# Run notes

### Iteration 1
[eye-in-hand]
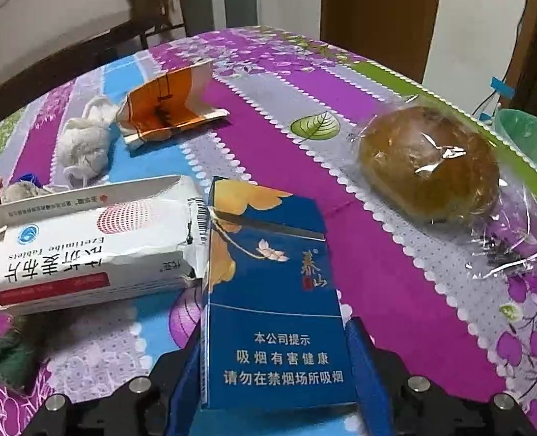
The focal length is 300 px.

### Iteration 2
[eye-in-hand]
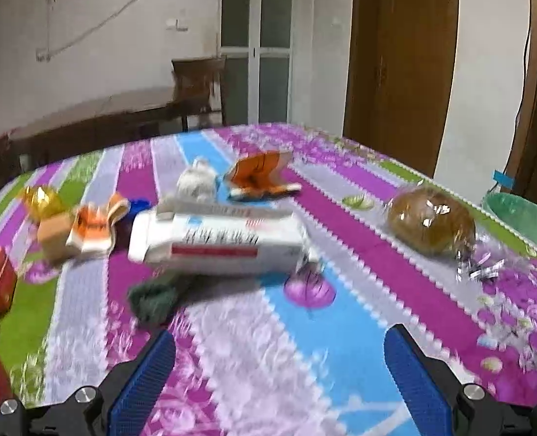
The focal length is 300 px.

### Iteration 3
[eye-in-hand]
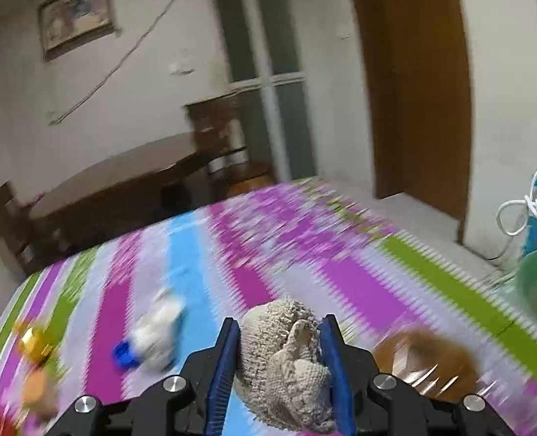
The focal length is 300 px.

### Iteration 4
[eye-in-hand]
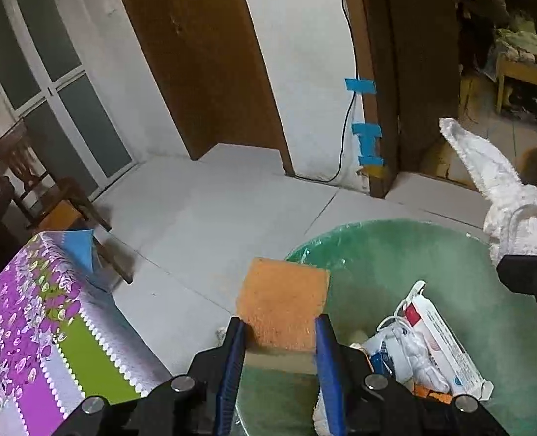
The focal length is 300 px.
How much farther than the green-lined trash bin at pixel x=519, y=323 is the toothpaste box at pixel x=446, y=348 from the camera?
59 millimetres

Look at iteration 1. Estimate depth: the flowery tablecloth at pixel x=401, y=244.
151 millimetres

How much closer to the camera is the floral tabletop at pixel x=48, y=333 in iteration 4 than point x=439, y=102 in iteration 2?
1253 millimetres

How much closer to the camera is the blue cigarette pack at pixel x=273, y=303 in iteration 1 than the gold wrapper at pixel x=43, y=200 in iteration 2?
203 millimetres

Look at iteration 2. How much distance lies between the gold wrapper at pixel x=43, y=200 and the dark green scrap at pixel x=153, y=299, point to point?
261 millimetres

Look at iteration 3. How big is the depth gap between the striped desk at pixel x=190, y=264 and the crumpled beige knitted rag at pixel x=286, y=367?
381 millimetres

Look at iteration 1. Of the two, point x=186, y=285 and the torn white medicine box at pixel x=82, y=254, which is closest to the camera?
the torn white medicine box at pixel x=82, y=254

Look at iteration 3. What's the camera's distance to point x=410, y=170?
2117 millimetres

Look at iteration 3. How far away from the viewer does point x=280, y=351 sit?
85 millimetres

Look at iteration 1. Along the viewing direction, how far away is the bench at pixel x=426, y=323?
120 millimetres

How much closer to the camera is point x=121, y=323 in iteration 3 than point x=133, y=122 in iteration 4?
1910 millimetres

